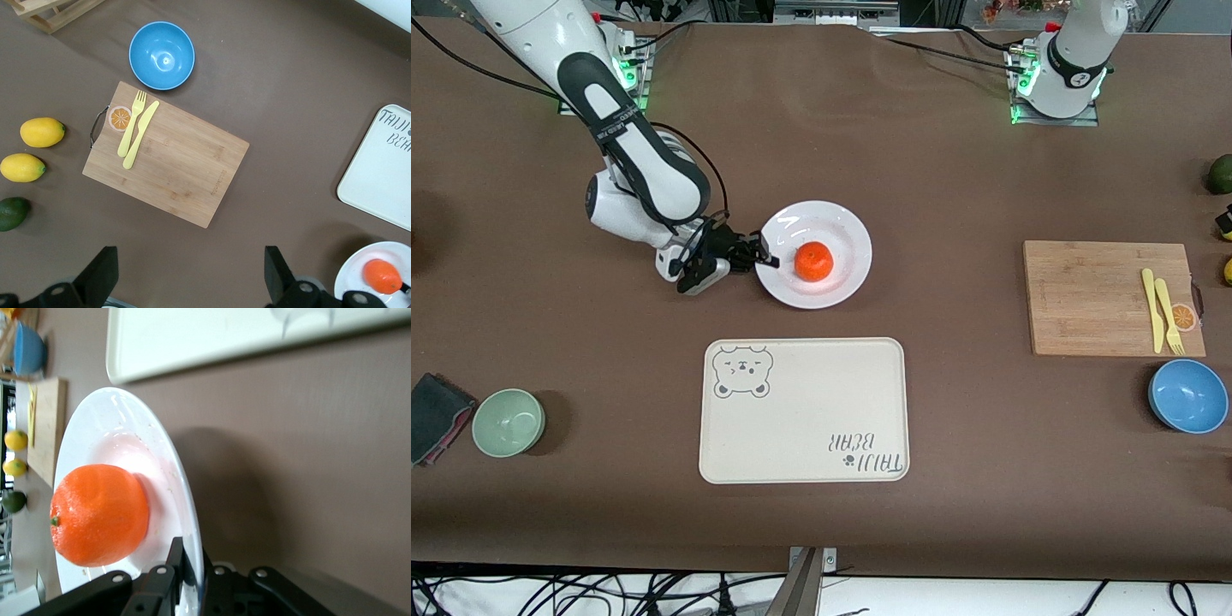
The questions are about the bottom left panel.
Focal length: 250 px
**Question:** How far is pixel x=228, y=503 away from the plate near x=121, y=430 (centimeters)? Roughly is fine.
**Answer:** 10 cm

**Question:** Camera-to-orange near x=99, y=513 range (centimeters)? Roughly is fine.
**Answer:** 16 cm

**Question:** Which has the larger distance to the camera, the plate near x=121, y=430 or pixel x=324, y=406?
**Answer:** the plate near x=121, y=430

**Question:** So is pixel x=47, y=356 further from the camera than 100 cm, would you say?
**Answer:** no

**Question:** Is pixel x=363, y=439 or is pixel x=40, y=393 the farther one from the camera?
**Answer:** pixel x=40, y=393

